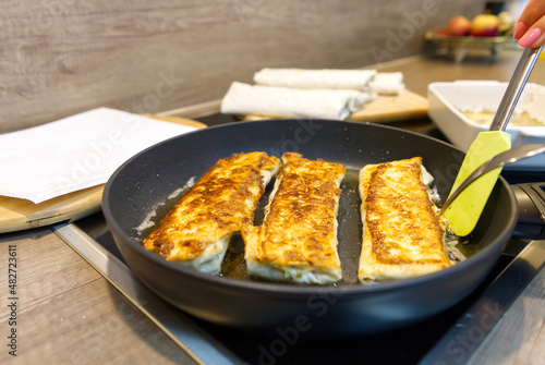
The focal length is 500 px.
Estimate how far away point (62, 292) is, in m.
0.33
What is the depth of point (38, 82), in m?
0.52
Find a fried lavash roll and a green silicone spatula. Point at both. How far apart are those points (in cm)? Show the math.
Fried lavash roll: pixel (213, 211), depth ≈ 37.3 cm
Green silicone spatula: pixel (487, 150), depth ≈ 35.1 cm
Difference across the image ≈ 20.2 cm
Depth difference = 37.3 − 35.1 = 2.2 cm
Total distance = √(difference across the image² + depth difference²) = √(20.2² + 2.2²) = 20.3 cm
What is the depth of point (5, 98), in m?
0.51
